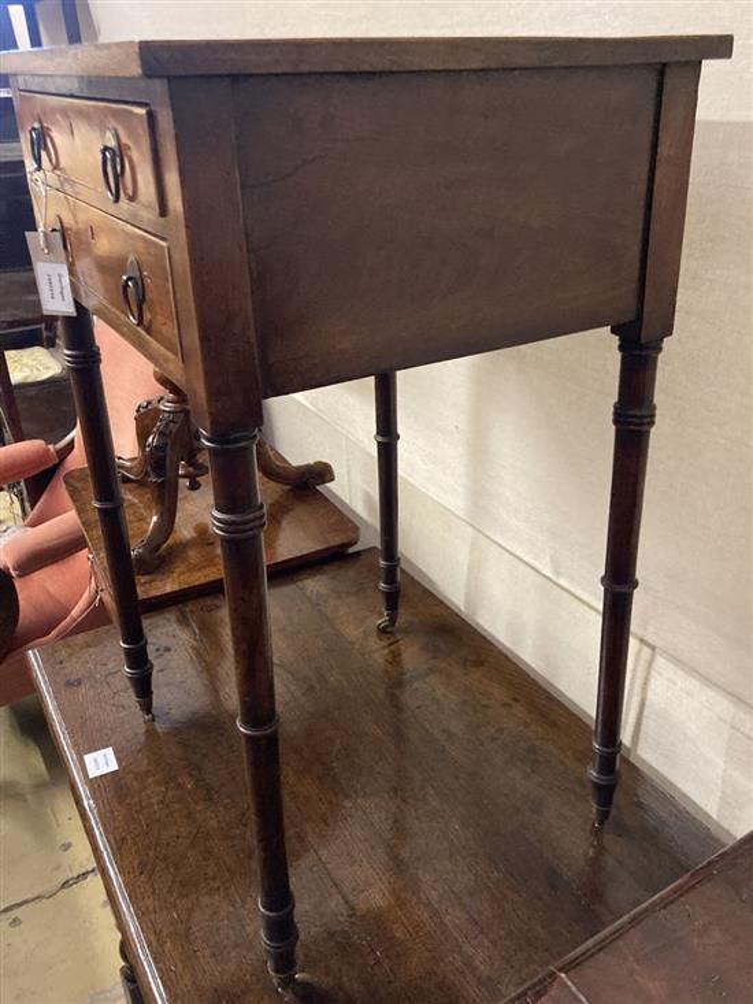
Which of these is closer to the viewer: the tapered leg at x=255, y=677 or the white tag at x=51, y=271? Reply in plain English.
The tapered leg, it seems.

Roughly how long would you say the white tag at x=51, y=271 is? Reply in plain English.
Looks like 0.09 m.

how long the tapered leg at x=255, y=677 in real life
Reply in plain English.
Around 0.49 m long.

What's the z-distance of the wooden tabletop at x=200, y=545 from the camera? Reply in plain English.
2.12 m.

